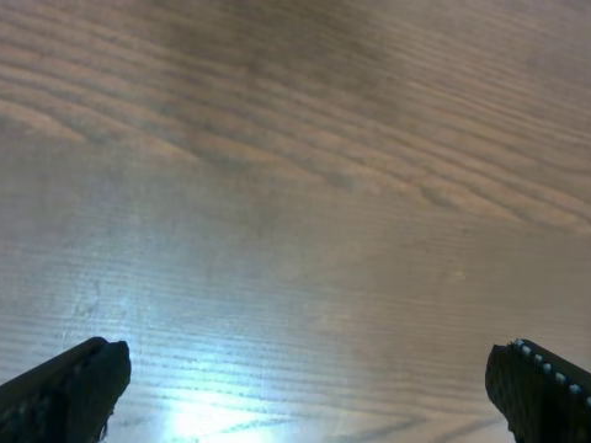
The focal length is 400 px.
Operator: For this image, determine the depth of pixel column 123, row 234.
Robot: Around 26.8 centimetres.
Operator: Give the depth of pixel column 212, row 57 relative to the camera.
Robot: The depth is 27.0 centimetres.
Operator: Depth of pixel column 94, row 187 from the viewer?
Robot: The camera is 26.1 centimetres from pixel column 94, row 187.
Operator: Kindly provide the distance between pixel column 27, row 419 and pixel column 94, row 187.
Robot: ~21.7 centimetres
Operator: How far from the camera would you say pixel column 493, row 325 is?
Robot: Approximately 34.4 centimetres.
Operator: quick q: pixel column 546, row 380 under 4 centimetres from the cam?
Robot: No.
